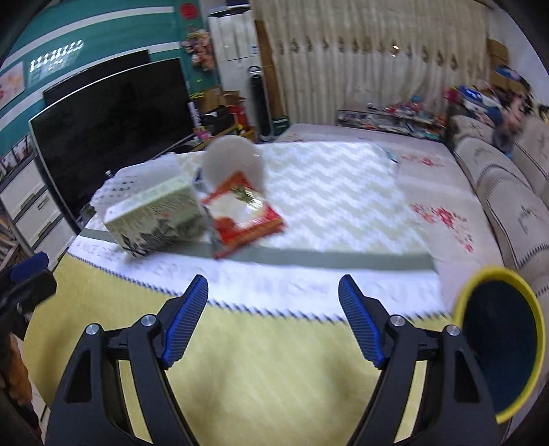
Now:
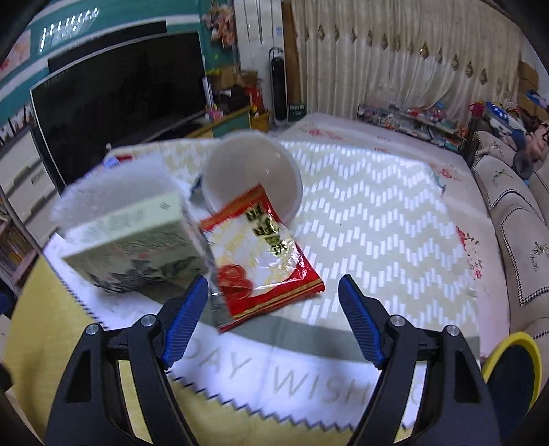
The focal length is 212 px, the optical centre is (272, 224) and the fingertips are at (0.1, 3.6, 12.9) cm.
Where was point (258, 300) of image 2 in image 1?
[243, 234]
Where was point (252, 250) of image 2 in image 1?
[237, 208]
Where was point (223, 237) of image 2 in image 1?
[217, 205]
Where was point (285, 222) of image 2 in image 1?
[258, 190]
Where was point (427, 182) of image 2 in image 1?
[370, 155]
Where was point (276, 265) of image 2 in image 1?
[253, 213]
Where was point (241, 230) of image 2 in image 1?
[228, 199]
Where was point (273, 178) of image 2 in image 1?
[250, 167]
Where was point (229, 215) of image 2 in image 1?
[221, 192]
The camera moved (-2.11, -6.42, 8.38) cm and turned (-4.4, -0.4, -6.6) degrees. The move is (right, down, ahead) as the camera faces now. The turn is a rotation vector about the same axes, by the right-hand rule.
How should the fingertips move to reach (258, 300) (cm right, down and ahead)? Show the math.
In image 1: (243, 234)
Lens distortion: small
Corrected for the turn = (243, 234) rotated by (4.4, 0.4, 6.6) degrees = (244, 214)
Disparity in y = 214 - 300 = -86 px
Pixels from centre = 214 - 224 = -10 px
Depth = (focal length * move down - pixels from centre * move ahead) / disparity = (212 * (-6.42) - (-10) * 8.38) / (-86) = (-1361.04 - (-83.8)) / (-86) = -1277.24 / (-86) = 14.9 cm
Right of the camera: about -1.0 cm
Down from the camera: about 5.6 cm
From the fingertips = (right, down, depth) - fingertips = (-1.0, 5.6, 14.9) - (0.1, 3.6, 12.9) = (-1.1, 2.0, 2.0) cm
Between the fingers? no
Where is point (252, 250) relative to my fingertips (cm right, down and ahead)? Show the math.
In image 1: (237, 208)
Lens distortion: small
Corrected for the turn = (237, 208) rotated by (4.4, 0.4, 6.6) degrees = (241, 188)
Disparity in y = 188 - 250 = -62 px
Pixels from centre = 188 - 224 = -36 px
Depth = (focal length * move down - pixels from centre * move ahead) / disparity = (212 * (-6.42) - (-36) * 8.38) / (-62) = (-1361.04 - (-301.68)) / (-62) = -1059.36 / (-62) = 17.1 cm
Right of the camera = (x - centre x) * depth / focal length = (252 - 272) * 17.1 / 212 = -1.6 cm
Down from the camera = (y - centre y) * depth / focal length = (250 - 224) * 17.1 / 212 = 2.1 cm
From the fingertips = (right, down, depth) - fingertips = (-1.6, 2.1, 17.1) - (0.1, 3.6, 12.9) = (-1.7, -1.5, 4.2) cm
Between the fingers? no
